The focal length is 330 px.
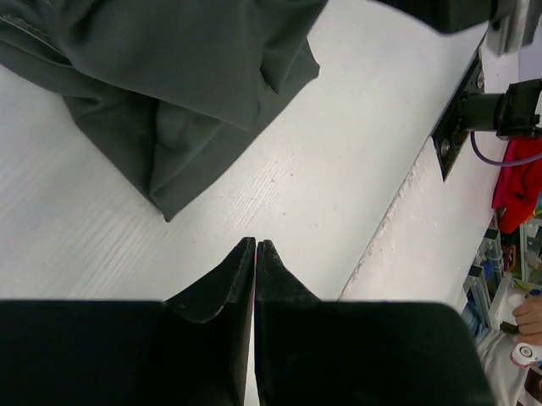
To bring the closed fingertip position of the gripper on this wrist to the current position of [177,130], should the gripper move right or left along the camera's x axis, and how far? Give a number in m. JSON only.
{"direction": "left", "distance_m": 0.054}

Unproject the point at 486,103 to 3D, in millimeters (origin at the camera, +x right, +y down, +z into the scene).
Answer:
(349, -167, 522)

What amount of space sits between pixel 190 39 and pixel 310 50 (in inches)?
7.20

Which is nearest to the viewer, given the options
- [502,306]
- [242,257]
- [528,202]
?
[242,257]

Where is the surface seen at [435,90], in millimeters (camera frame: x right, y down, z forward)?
(255, -179, 497)

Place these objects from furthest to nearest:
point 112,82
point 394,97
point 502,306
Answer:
point 502,306 → point 394,97 → point 112,82

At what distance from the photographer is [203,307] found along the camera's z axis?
0.074m

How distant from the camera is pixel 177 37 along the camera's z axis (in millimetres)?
144

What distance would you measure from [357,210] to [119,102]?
12.15 inches

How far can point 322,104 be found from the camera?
0.333 metres

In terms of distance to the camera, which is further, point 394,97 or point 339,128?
point 394,97

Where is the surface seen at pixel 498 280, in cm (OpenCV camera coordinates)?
(70.8, 22.1, 100.3)

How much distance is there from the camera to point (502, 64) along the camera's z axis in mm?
670

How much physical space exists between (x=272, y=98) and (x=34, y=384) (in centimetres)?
26.9

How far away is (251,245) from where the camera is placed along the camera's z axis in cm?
13.2

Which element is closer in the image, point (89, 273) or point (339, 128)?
point (89, 273)

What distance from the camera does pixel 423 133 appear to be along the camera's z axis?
0.498m

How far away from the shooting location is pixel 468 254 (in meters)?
0.816

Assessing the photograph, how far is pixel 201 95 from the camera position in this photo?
0.529 feet

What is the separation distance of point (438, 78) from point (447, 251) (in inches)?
14.85

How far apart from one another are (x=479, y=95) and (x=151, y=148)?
1.808 ft

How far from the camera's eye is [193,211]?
260 mm

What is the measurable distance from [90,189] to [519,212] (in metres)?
0.960

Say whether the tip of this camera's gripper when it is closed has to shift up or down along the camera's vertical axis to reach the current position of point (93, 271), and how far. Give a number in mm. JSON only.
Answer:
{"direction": "down", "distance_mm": 25}

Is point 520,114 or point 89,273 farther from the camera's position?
point 520,114

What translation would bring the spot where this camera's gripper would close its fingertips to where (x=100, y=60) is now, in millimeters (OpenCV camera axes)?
(-71, -85, 1)

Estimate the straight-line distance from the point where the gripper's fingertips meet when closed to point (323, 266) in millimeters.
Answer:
266
